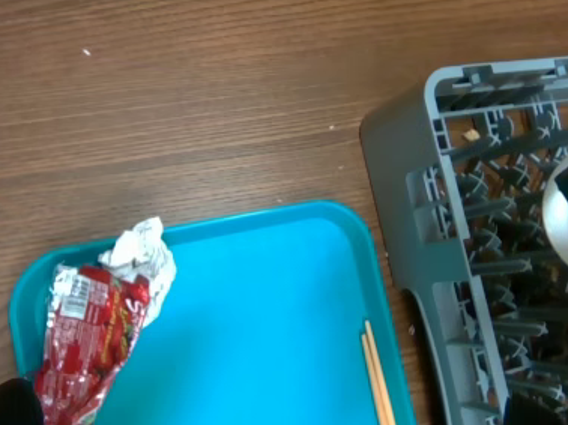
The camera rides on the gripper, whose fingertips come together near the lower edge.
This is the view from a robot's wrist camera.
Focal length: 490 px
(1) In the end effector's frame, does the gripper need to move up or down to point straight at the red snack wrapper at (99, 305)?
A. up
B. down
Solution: B. down
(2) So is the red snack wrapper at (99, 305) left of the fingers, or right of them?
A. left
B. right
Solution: A. left
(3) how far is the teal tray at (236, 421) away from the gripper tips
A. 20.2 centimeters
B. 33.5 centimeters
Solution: B. 33.5 centimeters
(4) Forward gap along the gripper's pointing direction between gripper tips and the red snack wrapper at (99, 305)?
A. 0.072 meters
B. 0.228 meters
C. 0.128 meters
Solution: B. 0.228 meters
